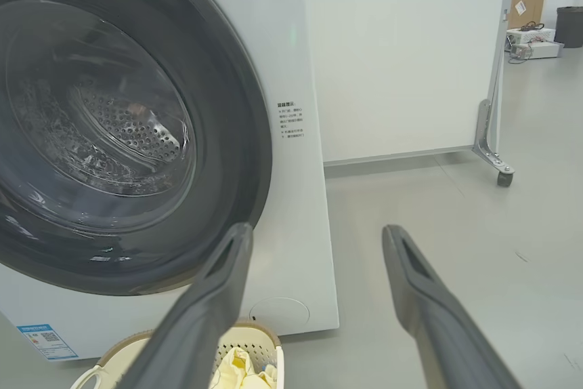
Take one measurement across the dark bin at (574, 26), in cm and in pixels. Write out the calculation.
Actual size ≈ 27.8 cm
Edge pixels: (573, 47), (576, 7)
Size in the image = √((576 − 573)² + (47 − 7)²) = 40 px
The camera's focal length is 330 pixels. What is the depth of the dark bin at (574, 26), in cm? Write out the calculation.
Depth = focal length × actual size ÷ size in the image = 330 × 27.8 ÷ 40 = 229.3 cm
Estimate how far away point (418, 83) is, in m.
1.016
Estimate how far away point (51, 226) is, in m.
0.471
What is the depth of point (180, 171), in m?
0.469
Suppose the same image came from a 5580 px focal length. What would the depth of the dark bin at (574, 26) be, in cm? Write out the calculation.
Depth = focal length × actual size ÷ size in the image = 5580 × 27.8 ÷ 40 = 3878.1 cm
